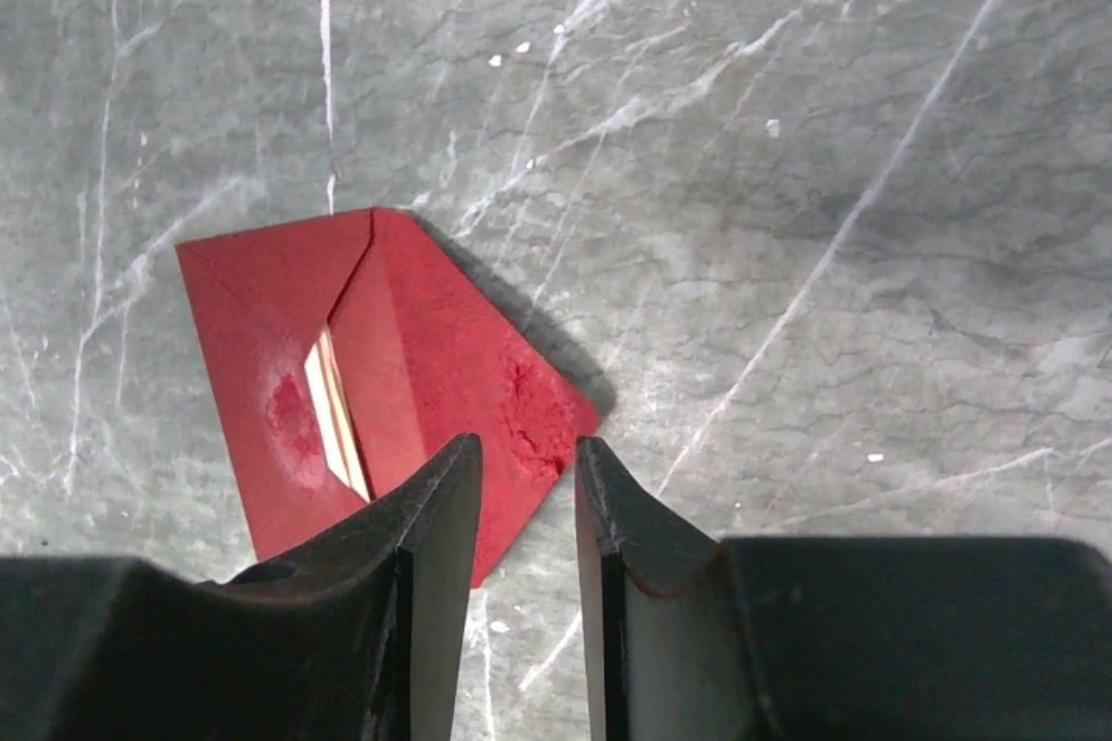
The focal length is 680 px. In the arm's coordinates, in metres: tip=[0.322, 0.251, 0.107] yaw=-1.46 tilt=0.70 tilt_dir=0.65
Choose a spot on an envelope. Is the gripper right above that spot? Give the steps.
Envelope: at (347, 325)
Going straight down, the gripper lands at: (650, 348)
Error right in the image ≈ -0.128 m
Error up in the image ≈ -0.002 m
Image right, in the arm's axes = (cos(yaw), sin(yaw)) = (cos(-1.46), sin(-1.46)) = (0.111, -0.994)
Image up, in the arm's axes = (-sin(yaw), cos(yaw)) = (0.994, 0.111)
Move = error right * image right + error up * image up = -0.128 * (0.111, -0.994) + (-0.002) * (0.994, 0.111) = (-0.016, 0.127) m
New position = tip + move = (0.322, 0.251) + (-0.016, 0.127) = (0.306, 0.378) m
Length of the move = sqrt((-0.016)^2 + 0.127^2) = 0.128 m
Lined up (within 0.02 m)? 0.128 >= 0.02, so no
